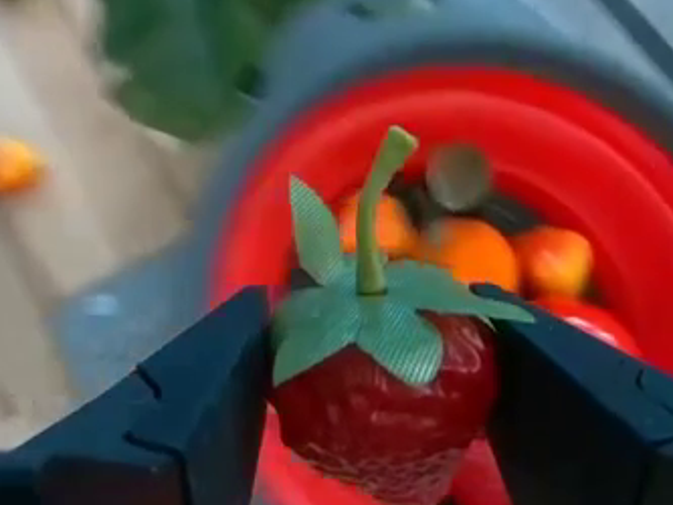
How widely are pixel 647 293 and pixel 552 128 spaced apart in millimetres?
73

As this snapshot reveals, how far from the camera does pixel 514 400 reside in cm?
8.8

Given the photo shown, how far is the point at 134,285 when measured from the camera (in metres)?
0.267

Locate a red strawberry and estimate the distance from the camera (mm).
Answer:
(382, 405), 89 mm

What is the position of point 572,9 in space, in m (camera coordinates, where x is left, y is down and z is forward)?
(-0.593, -0.612, 1.629)

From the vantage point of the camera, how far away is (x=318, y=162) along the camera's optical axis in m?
0.239

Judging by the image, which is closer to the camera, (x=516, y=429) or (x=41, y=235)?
(x=516, y=429)

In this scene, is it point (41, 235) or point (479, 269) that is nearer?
point (479, 269)

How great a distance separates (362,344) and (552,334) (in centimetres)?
2.5

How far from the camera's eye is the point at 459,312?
94mm

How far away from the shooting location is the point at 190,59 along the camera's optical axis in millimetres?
258

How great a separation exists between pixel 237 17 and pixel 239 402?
19.0 centimetres

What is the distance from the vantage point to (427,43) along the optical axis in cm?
22.5

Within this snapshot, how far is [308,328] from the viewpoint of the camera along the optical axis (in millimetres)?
96

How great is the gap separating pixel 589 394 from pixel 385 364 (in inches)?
1.10

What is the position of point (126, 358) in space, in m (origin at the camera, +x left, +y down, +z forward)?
(0.082, 0.041, 0.258)

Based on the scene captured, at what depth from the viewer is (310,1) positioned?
245 mm

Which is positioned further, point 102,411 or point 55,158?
point 55,158
